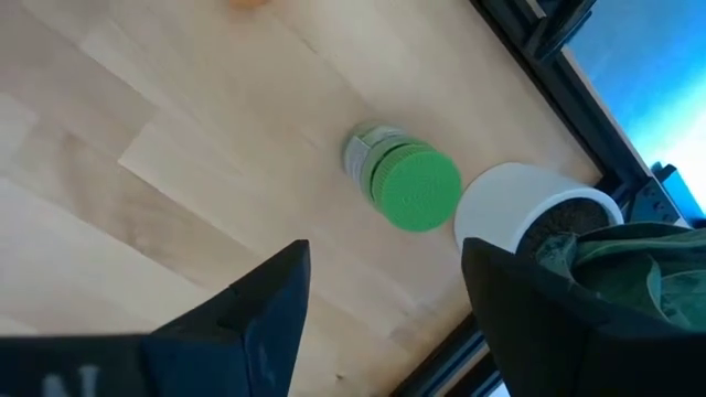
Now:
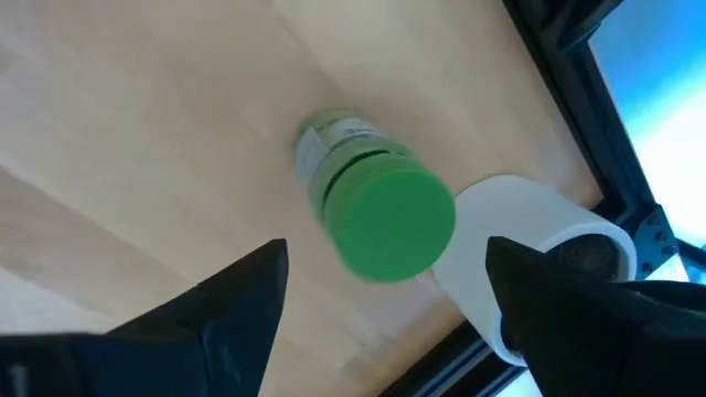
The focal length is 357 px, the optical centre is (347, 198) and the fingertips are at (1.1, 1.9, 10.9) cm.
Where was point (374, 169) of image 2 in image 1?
[403, 155]
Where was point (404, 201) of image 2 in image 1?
[424, 174]
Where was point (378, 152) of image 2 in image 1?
[405, 145]
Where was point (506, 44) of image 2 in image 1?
[498, 60]
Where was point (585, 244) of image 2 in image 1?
[575, 207]
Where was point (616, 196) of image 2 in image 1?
[611, 174]
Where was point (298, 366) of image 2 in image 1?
[353, 334]
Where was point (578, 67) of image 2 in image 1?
[558, 71]
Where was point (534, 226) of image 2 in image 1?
[529, 195]
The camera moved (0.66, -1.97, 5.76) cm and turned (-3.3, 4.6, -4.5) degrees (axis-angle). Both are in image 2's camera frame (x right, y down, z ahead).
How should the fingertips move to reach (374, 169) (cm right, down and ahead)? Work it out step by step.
Match in image 1: (403, 155)
Lens distortion: small
With the camera's turn undone = (403, 155) rotated by (3.3, -4.6, 4.5) degrees = (378, 138)
Shift in y = 138 − 169 = -31 px
Pixels from centre = 138 − 198 = -60 px
Depth = (focal length × move down − pixels from centre × move ahead) ÷ shift = (357 × (-1.97) − (-60) × 5.76) ÷ (-31) = (-703.29 − (-345.6)) ÷ (-31) = -357.69 ÷ (-31) = 11.5 cm
Right of the camera = (x − centre x) × depth ÷ focal length = (374 − 347) × 11.5 ÷ 357 = 0.9 cm
Down from the camera = (y − centre y) × depth ÷ focal length = (169 − 198) × 11.5 ÷ 357 = -0.9 cm
Offset = (right, down, depth) − fingertips = (0.9, -0.9, 11.5) − (1.1, 1.9, 10.9) = (-0.2, -2.8, 0.6) cm
Is that point where the fingertips would close? no
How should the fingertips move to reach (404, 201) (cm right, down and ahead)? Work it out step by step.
Match in image 1: (424, 174)
Lens distortion: small
With the camera's turn undone = (424, 174) rotated by (3.3, -4.6, 4.5) degrees = (397, 159)
Shift in y = 159 − 201 = -42 px
Pixels from centre = 159 − 198 = -39 px
Depth = (focal length × move down − pixels from centre × move ahead) ÷ shift = (357 × (-1.97) − (-39) × 5.76) ÷ (-42) = (-703.29 − (-224.64)) ÷ (-42) = -478.65 ÷ (-42) = 11.4 cm
Right of the camera = (x − centre x) × depth ÷ focal length = (404 − 347) × 11.4 ÷ 357 = 1.8 cm
Down from the camera = (y − centre y) × depth ÷ focal length = (201 − 198) × 11.4 ÷ 357 = 0.1 cm
Offset = (right, down, depth) − fingertips = (1.8, 0.1, 11.4) − (1.1, 1.9, 10.9) = (0.7, -1.8, 0.5) cm
Is that point where the fingertips would close? maybe
